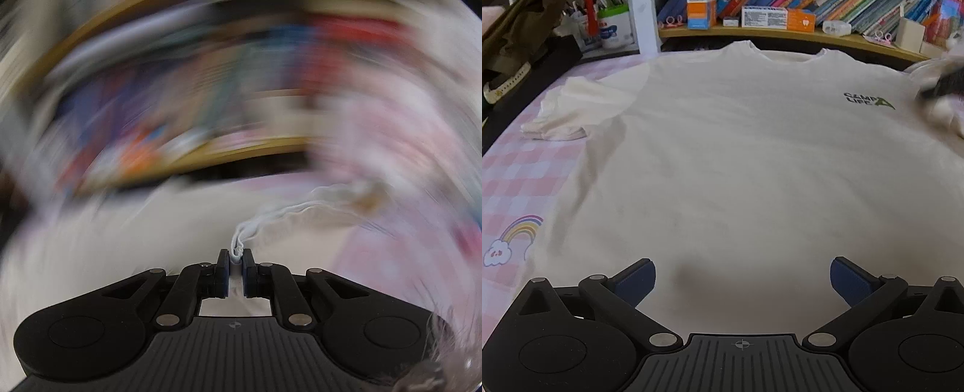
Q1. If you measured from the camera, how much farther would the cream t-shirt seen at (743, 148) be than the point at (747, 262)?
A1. 8.3 centimeters

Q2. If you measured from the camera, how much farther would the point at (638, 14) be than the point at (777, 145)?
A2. 15.9 centimeters

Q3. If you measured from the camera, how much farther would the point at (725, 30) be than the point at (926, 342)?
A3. 40.8 centimeters

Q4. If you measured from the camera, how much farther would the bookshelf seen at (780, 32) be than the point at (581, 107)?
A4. 9.8 centimeters

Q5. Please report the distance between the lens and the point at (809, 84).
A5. 35.2 centimeters

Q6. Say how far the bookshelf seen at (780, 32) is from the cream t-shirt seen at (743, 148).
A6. 33.4 centimeters

